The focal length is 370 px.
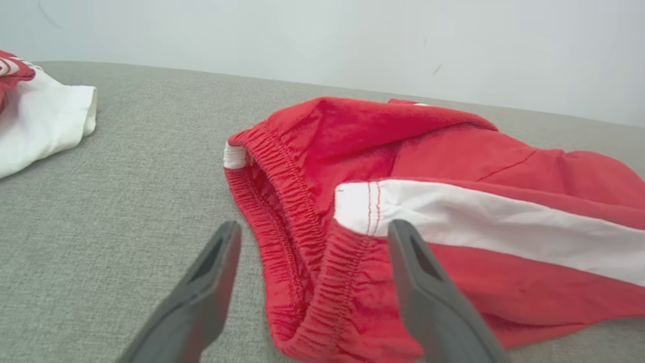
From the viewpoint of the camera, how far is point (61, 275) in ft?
0.57

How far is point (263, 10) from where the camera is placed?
1.832ft

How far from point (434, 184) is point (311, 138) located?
0.299 feet

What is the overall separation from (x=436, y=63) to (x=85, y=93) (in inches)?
20.25

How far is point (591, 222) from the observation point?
174 millimetres

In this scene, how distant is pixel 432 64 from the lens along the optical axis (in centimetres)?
62.0

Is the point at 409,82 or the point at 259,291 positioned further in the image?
the point at 409,82

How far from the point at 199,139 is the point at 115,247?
119 millimetres

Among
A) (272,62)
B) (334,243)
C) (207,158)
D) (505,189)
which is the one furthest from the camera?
(272,62)

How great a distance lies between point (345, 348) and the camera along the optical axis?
14.2 centimetres

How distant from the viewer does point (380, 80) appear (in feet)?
2.05

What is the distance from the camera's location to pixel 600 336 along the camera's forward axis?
7.53 inches

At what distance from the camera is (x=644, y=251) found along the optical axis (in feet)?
0.59

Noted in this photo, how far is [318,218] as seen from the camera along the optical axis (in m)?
0.20

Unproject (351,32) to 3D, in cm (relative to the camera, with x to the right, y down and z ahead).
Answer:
(4.5, -22.8, 58.5)

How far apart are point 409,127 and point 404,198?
120 millimetres

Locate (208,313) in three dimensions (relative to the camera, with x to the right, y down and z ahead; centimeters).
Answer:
(-2.6, 3.0, 7.8)

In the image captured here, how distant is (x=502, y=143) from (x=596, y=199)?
0.231 feet

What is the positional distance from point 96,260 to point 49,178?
87 millimetres

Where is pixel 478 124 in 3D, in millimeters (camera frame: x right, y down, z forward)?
(118, -43, 284)

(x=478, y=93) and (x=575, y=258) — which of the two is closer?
(x=575, y=258)

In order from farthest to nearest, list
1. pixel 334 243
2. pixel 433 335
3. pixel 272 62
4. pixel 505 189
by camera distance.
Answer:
pixel 272 62
pixel 505 189
pixel 334 243
pixel 433 335

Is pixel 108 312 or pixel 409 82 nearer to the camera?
pixel 108 312
